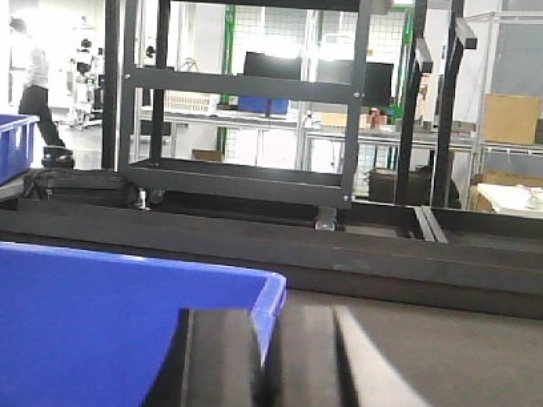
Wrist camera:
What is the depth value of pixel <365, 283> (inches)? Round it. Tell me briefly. The range from the camera to pixel <365, 283> is 44 in.
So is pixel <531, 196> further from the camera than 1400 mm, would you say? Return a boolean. True
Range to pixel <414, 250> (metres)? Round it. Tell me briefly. In camera coordinates, pixel <414, 250> has a depth of 1.31 m.
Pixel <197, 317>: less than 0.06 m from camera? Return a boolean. False
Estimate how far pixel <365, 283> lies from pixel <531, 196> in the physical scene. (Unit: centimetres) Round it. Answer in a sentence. The segment joining pixel <531, 196> and pixel <365, 283> has a length of 158 cm.
